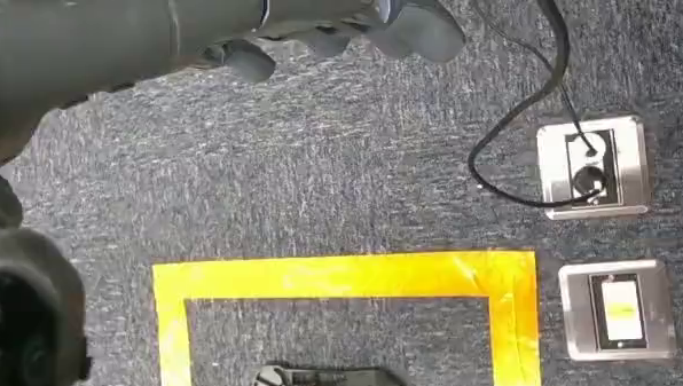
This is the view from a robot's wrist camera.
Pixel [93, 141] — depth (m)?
0.61 m, roughly.
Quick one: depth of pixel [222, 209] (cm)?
About 55 cm from the camera.
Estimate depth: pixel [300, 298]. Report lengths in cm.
I'd say 52 cm.
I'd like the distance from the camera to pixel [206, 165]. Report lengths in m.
I'd estimate 0.56 m.
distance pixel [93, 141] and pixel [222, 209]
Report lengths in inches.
approx 8 in
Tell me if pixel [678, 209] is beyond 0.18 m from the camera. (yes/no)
yes
